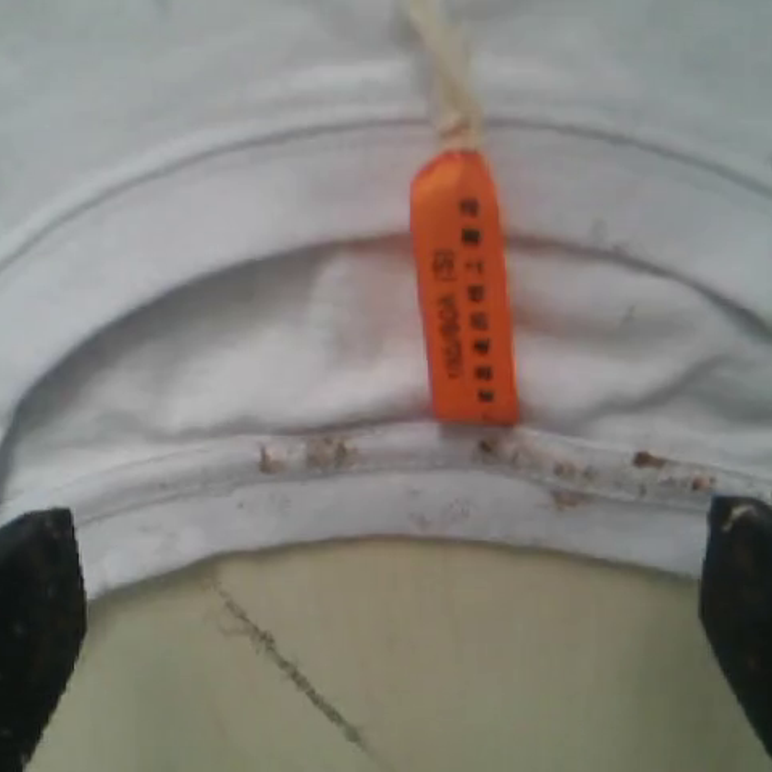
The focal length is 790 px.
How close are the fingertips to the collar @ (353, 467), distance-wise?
Around 2.6cm.
